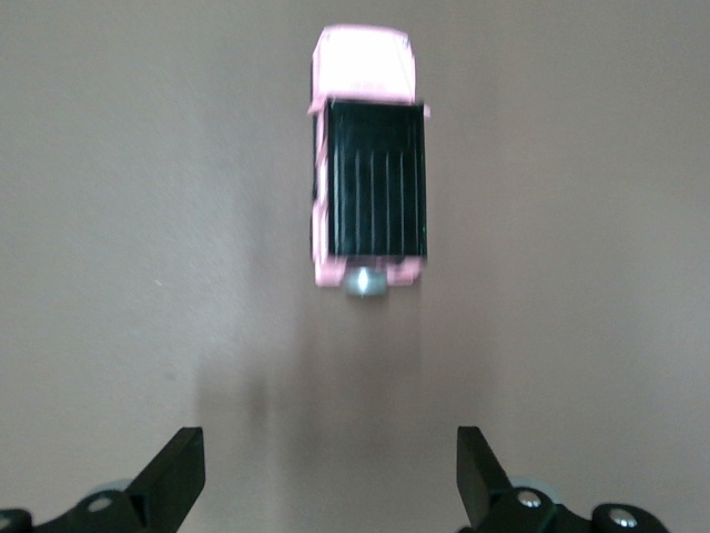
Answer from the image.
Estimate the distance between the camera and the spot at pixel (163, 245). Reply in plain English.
The camera is separated from the spot at pixel (163, 245) by 21.0 centimetres.

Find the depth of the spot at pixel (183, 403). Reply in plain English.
The z-distance from the camera to the spot at pixel (183, 403) is 20.7 centimetres.

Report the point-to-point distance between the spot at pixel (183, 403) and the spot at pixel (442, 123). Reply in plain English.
distance from the spot at pixel (183, 403) to the spot at pixel (442, 123) is roughly 19.6 centimetres

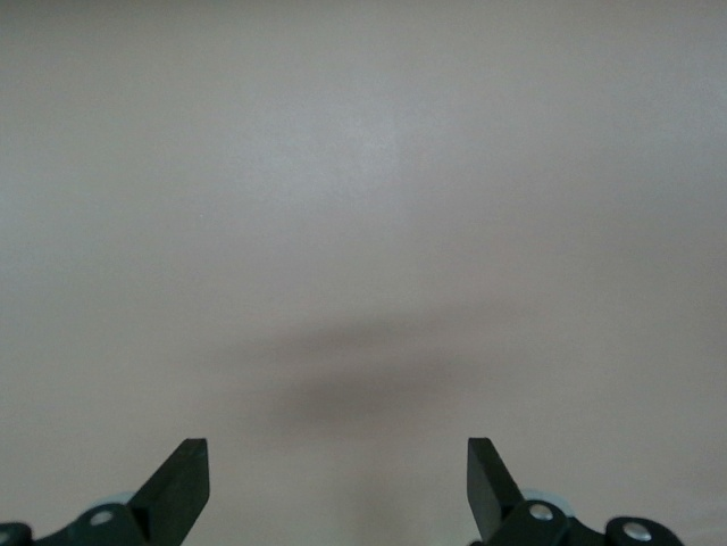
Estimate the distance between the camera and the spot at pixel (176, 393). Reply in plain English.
The camera is separated from the spot at pixel (176, 393) by 61.4 centimetres.

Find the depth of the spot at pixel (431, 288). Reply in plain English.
The z-distance from the camera to the spot at pixel (431, 288) is 60.3 centimetres.

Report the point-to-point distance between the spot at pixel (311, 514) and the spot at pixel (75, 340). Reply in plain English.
distance from the spot at pixel (311, 514) to the spot at pixel (75, 340) is roughly 41.5 centimetres

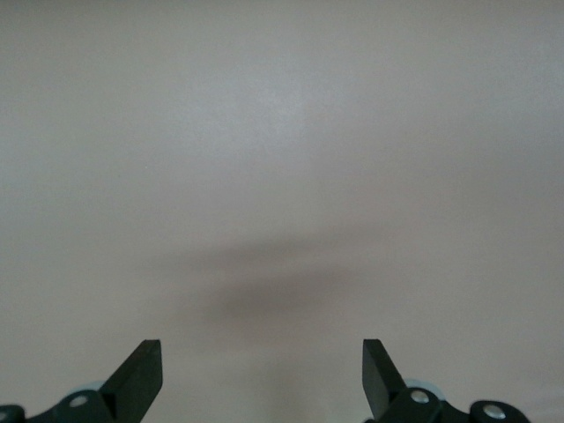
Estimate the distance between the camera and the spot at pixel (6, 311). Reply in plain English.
The camera is separated from the spot at pixel (6, 311) by 58.5 centimetres.

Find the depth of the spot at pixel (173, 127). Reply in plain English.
The z-distance from the camera to the spot at pixel (173, 127) is 55.2 centimetres.

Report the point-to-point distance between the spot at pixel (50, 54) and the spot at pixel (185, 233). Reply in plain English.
distance from the spot at pixel (50, 54) to the spot at pixel (185, 233) is roughly 34.6 centimetres

